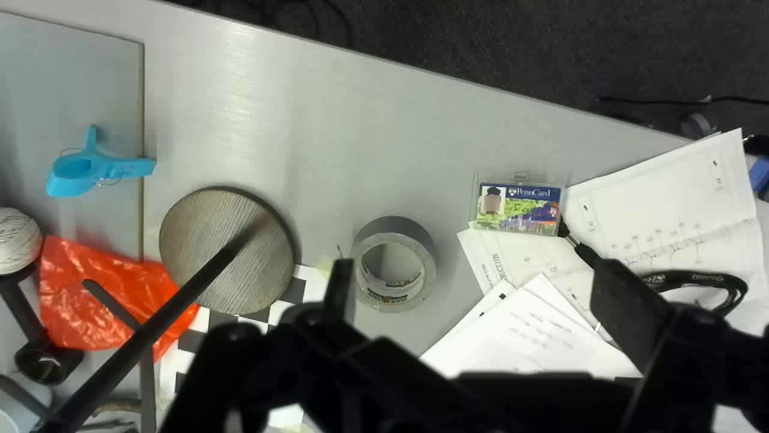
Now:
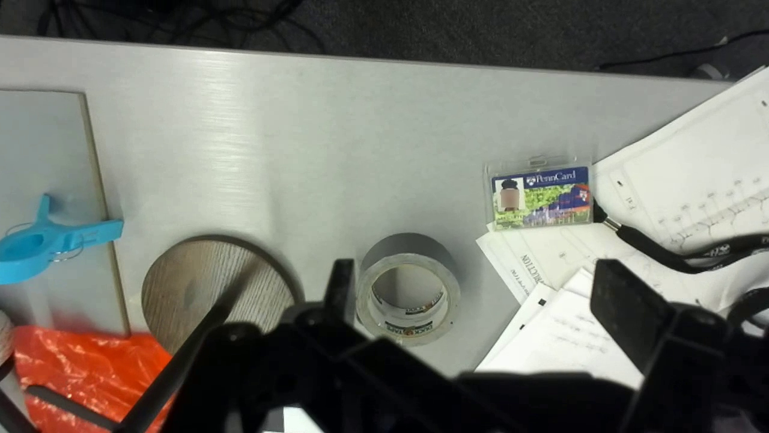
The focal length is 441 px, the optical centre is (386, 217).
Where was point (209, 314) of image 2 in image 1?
[217, 255]
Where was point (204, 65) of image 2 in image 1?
[254, 41]
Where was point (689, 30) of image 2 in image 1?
[690, 80]
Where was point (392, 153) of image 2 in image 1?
[400, 146]
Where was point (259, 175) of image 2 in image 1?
[282, 143]
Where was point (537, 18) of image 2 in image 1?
[555, 41]
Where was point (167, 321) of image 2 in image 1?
[179, 255]
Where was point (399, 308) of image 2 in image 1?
[381, 279]
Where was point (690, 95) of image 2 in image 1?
[657, 145]
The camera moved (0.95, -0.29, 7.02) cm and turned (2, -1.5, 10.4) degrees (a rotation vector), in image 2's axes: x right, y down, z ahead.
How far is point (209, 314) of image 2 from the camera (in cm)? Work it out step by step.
Match in image 1: (217, 255)
Lens distortion: small
With the camera's turn undone = (217, 255) rotated by (-2, 1.5, -10.4) degrees = (240, 299)
Disparity in x = 240 - 209 = 31 px
Pixels from centre = 240 - 386 = -146 px
Depth = (focal length * move right - pixels from centre * move ahead) / disparity = (441 * 0.95 - (-146) * 7.02) / 31 = (418.95 - (-1024.92)) / 31 = 1443.87 / 31 = 46.6 cm
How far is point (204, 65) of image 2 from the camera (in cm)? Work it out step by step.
Match in image 1: (254, 41)
Lens distortion: small
With the camera's turn undone = (254, 41) rotated by (-2, 1.5, -10.4) degrees = (240, 85)
Disparity in x = 240 - 204 = 36 px
Pixels from centre = 240 - 386 = -146 px
Depth = (focal length * move right - pixels from centre * move ahead) / disparity = (441 * 0.95 - (-146) * 7.02) / 36 = (418.95 - (-1024.92)) / 36 = 1443.87 / 36 = 40.1 cm
